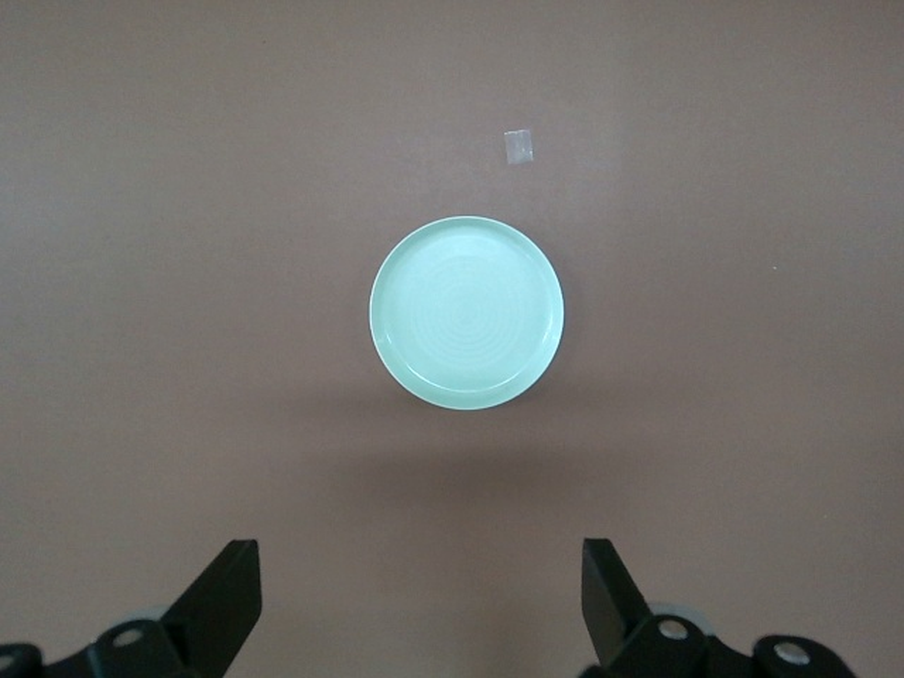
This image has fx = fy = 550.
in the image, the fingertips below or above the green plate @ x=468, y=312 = Below.
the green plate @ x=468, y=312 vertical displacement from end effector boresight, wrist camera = 2.4 inches up.
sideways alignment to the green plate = 0.8 inches to the right.
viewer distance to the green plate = 21.1 inches.
